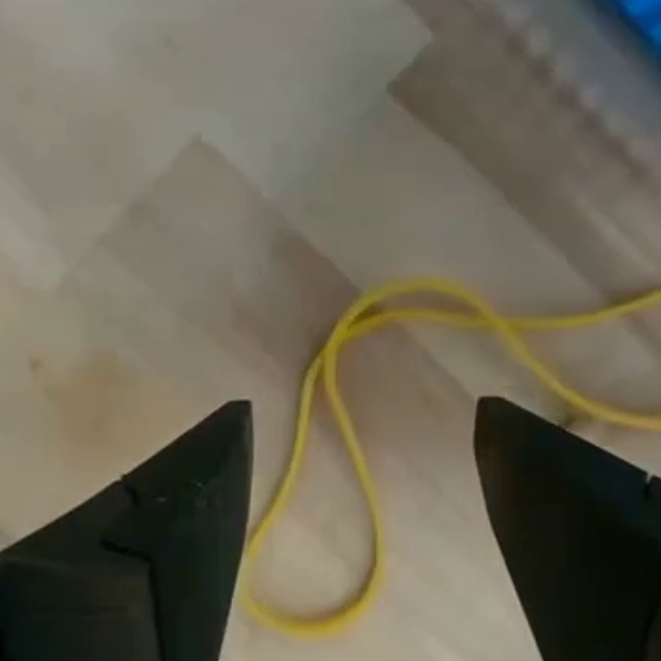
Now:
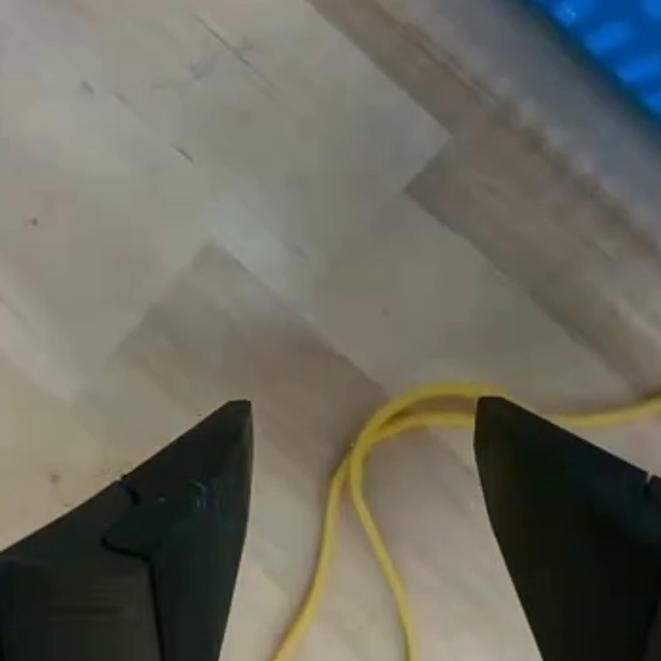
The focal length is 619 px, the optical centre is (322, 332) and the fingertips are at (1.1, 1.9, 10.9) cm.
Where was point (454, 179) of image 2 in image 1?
[437, 81]
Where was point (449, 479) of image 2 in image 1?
[418, 371]
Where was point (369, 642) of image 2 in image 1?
[338, 532]
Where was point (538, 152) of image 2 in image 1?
[520, 58]
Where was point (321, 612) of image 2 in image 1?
[293, 502]
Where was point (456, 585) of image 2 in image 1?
[424, 477]
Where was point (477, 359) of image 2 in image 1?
[448, 257]
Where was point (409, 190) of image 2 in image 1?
[391, 90]
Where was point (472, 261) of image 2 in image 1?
[451, 162]
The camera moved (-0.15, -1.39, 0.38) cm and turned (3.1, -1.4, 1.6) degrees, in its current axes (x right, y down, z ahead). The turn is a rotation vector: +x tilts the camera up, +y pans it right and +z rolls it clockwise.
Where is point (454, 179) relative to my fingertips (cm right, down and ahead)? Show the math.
Match in image 1: (437, 81)
Lens distortion: small
Without the rotation = (437, 81) rotated by (-3.1, 1.4, -1.6) degrees = (444, 115)
Disparity in y = 115 − 179 = -64 px
Pixels from centre = 115 − 332 = -217 px
Depth = (focal length × move down − pixels from centre × move ahead) ÷ disparity = (619 × (-1.39) − (-217) × 0.38) ÷ (-64) = (-860.41 − (-82.46)) ÷ (-64) = -777.95 ÷ (-64) = 12.2 cm
Right of the camera = (x − centre x) × depth ÷ focal length = (454 − 322) × 12.2 ÷ 619 = 2.6 cm
Down from the camera = (y − centre y) × depth ÷ focal length = (179 − 332) × 12.2 ÷ 619 = -3.0 cm
Offset = (right, down, depth) − fingertips = (2.6, -3.0, 12.2) − (1.1, 1.9, 10.9) = (1.5, -4.9, 1.3) cm
Between the fingers? no
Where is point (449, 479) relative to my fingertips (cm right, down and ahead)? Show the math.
Match in image 1: (418, 371)
Lens distortion: small
Without the rotation = (418, 371) rotated by (-3.1, 1.4, -1.6) degrees = (436, 402)
Disparity in y = 402 − 479 = -77 px
Pixels from centre = 402 − 332 = 70 px
Depth = (focal length × move down − pixels from centre × move ahead) ÷ disparity = (619 × (-1.39) − 70 × 0.38) ÷ (-77) = (-860.41 − 26.6) ÷ (-77) = -887.01 ÷ (-77) = 11.5 cm
Right of the camera = (x − centre x) × depth ÷ focal length = (449 − 322) × 11.5 ÷ 619 = 2.4 cm
Down from the camera = (y − centre y) × depth ÷ focal length = (479 − 332) × 11.5 ÷ 619 = 2.7 cm
Offset = (right, down, depth) − fingertips = (2.4, 2.7, 11.5) − (1.1, 1.9, 10.9) = (1.3, 0.8, 0.6) cm
Between the fingers? maybe
